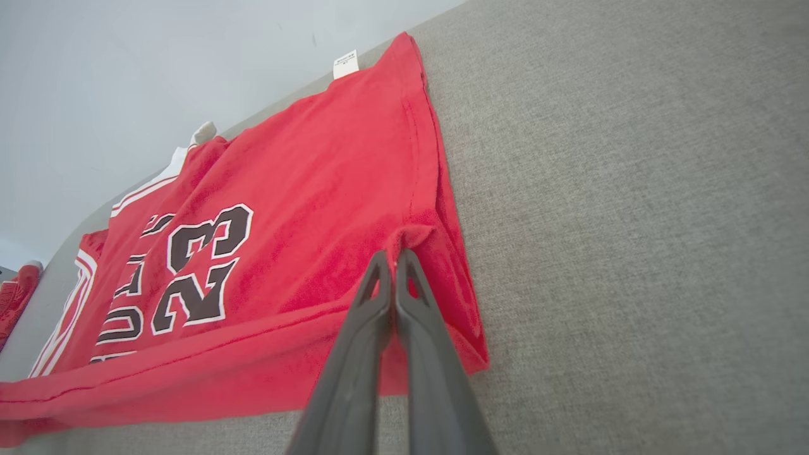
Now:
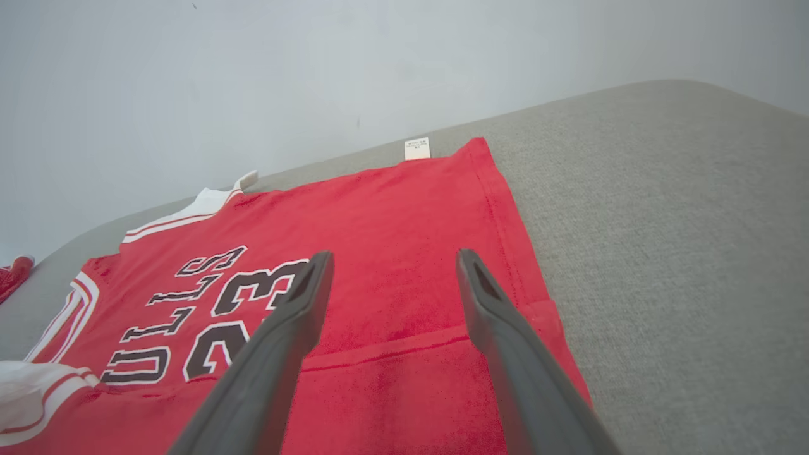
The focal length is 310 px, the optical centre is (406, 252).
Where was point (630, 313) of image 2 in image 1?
[619, 295]
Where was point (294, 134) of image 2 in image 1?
[245, 74]
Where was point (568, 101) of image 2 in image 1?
out of view
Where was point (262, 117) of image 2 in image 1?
[204, 62]
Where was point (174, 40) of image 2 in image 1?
out of view
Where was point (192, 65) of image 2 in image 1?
[108, 19]
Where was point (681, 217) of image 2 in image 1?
[705, 134]
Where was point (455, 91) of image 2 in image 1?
out of view
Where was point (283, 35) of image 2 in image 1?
out of view
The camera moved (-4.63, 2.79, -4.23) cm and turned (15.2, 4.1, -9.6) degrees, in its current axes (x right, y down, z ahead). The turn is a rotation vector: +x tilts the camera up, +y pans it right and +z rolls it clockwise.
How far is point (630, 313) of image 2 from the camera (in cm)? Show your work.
Same point in image 1: (619, 295)
Lens distortion: small
Without the rotation = (619, 295) rotated by (-15.2, -4.1, 9.6) degrees = (588, 416)
Parallax in y = 416 - 313 = 103 px
Pixels from centre = 416 - 252 = 164 px
Depth = (focal length * move down - pixels from centre * move ahead) / parallax = (310 * 2.79 - 164 * (-4.23)) / 103 = (864.9 - (-693.72)) / 103 = 1558.62 / 103 = 15.1 cm
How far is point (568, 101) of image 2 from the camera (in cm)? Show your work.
Same point in image 1: out of view, so can't triangulate
Estimated depth: about 37.0 cm
